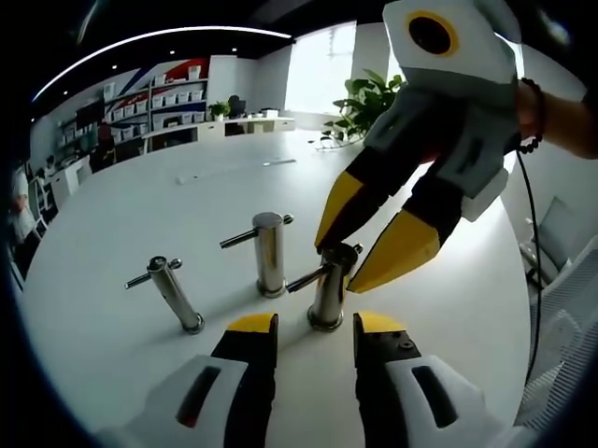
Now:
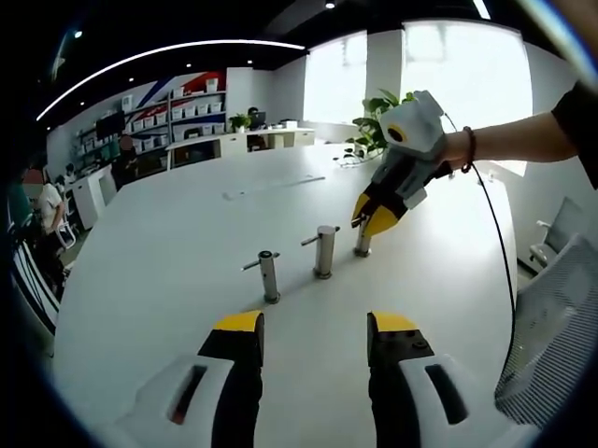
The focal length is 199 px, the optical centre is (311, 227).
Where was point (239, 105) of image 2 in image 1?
[220, 94]
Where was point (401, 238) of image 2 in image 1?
hidden
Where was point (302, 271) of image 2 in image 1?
[241, 282]
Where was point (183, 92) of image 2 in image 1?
[165, 80]
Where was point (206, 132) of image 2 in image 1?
[185, 120]
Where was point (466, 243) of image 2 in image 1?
[468, 241]
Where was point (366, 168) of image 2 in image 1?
[346, 152]
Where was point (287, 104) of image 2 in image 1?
[269, 93]
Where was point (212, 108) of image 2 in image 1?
[193, 96]
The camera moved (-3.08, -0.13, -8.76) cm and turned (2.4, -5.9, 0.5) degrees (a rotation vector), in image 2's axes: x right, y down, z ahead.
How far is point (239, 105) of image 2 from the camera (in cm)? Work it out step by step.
Same point in image 1: (220, 94)
Lens distortion: too large to triangulate
Depth ≈ 417.1 cm
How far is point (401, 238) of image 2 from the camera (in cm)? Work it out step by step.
Same point in image 1: hidden, so can't triangulate
Depth ≈ 31.7 cm
